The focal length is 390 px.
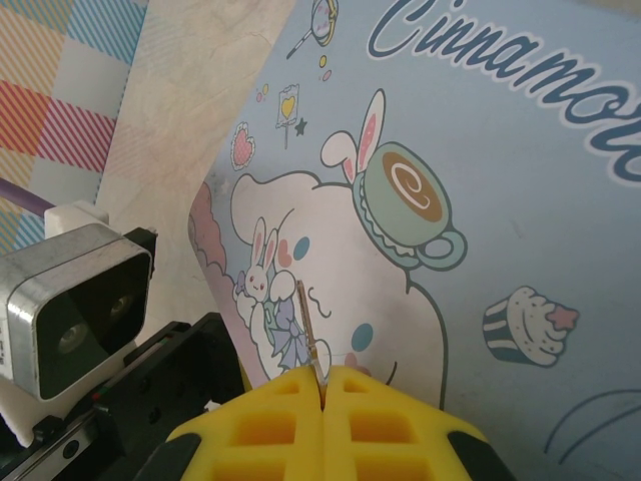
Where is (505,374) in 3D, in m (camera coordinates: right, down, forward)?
(0.036, 0.025, 0.075)

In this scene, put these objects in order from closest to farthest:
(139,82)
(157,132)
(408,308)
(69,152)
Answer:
(408,308)
(157,132)
(139,82)
(69,152)

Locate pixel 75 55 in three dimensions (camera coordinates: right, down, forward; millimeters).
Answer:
(-347, -269, 564)

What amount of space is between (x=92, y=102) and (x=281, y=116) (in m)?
0.584

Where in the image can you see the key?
[308, 331]

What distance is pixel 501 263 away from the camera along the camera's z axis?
78 millimetres

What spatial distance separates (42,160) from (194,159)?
36.8 centimetres

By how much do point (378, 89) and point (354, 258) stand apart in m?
0.046

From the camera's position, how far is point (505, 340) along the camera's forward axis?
7.6cm

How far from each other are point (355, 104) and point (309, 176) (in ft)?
0.083

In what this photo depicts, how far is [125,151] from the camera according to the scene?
1.668 ft

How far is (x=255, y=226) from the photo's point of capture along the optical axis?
136 mm

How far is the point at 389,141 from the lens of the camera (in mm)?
99

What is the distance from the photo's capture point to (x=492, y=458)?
57mm

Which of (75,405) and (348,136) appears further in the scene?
(75,405)

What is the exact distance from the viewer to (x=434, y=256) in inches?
3.46

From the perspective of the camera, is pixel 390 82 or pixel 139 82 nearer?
pixel 390 82

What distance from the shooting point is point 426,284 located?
0.291ft
